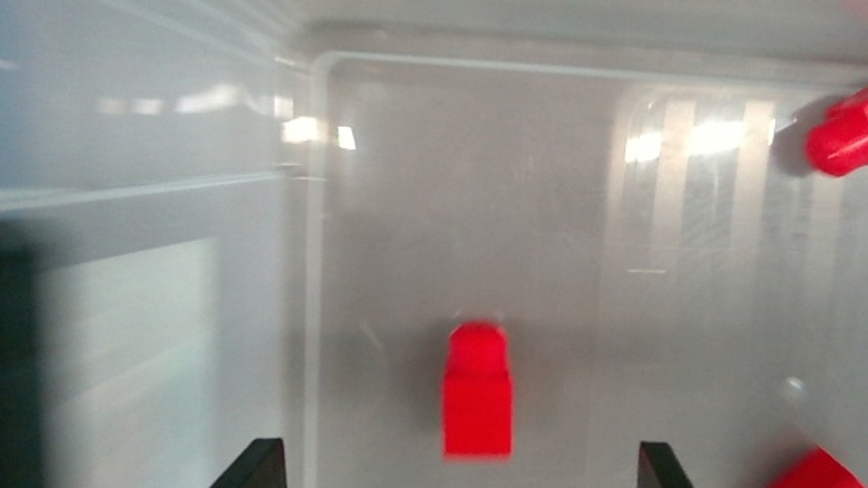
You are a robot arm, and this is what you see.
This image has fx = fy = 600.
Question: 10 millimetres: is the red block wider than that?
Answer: Yes

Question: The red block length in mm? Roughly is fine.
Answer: 62 millimetres

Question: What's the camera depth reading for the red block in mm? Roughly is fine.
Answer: 264 millimetres

